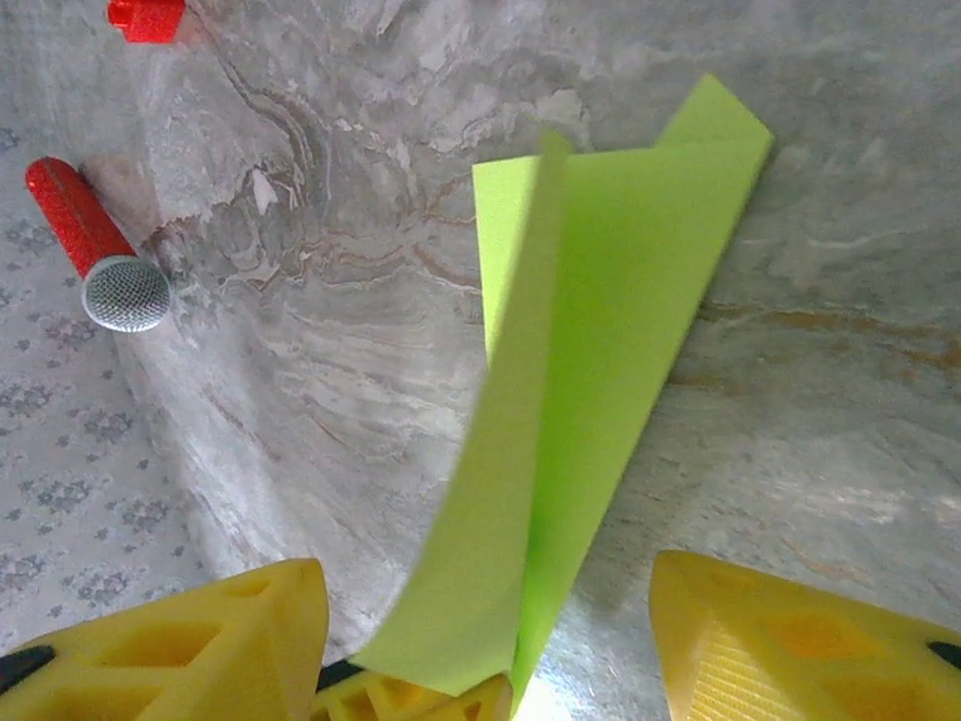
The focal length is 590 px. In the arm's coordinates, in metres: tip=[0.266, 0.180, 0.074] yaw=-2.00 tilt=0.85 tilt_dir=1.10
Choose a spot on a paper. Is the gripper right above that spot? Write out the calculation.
Paper: pixel (638, 218)
Going straight down, the gripper lands at: (693, 444)
Gap right in the picture ≈ -0.014 m
Gap up in the picture ≈ 0.049 m
Picture right, in the arm's axes = (cos(yaw), sin(yaw)) = (cos(-2.00), sin(-2.00)) = (-0.416, -0.909)
Picture up, in the arm's axes = (-sin(yaw), cos(yaw)) = (0.909, -0.416)
Move = gap right × picture right + gap up × picture up = -0.014 × (-0.416, -0.909) + 0.049 × (0.909, -0.416) = (0.050, -0.008) m
New position = tip + move = (0.266, 0.180) + (0.050, -0.008) = (0.316, 0.172) m
Length of the move = √(0.050² + (-0.008)²) = 0.051 m
Lined up (within 0.02 m)? 0.051 ≥ 0.02, so no
